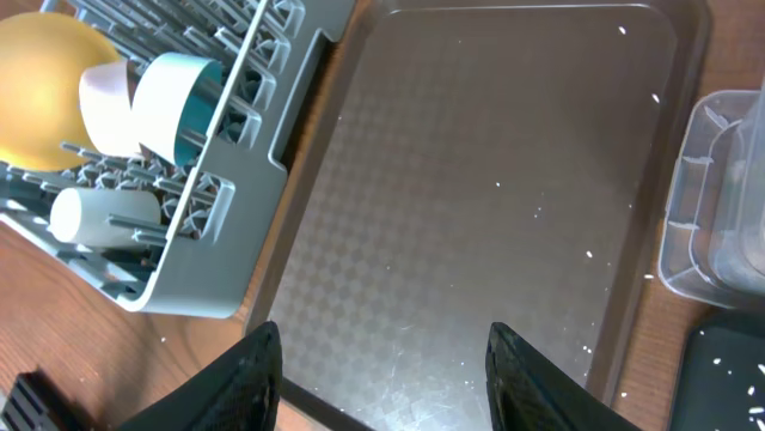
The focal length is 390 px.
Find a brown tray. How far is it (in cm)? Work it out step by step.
Position in the image: (482, 177)
Edges: (306, 155), (650, 247)
Apparent size = sqrt((650 - 306)^2 + (247 - 155)^2) = 356 px
Physical size ≈ 30.5 cm
Distance = focal length * physical size / apparent size = 390 * 30.5 / 356 = 33.4 cm
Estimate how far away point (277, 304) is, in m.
0.379
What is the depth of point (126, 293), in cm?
34.4
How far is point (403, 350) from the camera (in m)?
0.313
